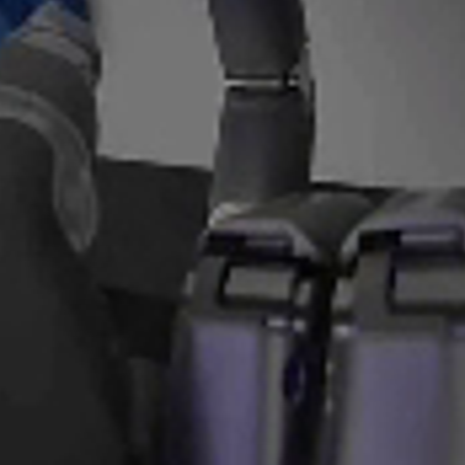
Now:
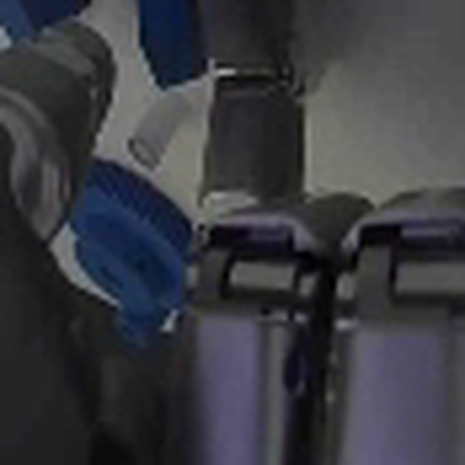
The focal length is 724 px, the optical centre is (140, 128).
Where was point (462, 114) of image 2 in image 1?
out of view
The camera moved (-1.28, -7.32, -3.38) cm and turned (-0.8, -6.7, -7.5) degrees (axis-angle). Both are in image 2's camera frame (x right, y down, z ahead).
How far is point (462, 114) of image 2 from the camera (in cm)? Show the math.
Match in image 1: out of view, so can't triangulate
Estimated depth ≈ 13.5 cm
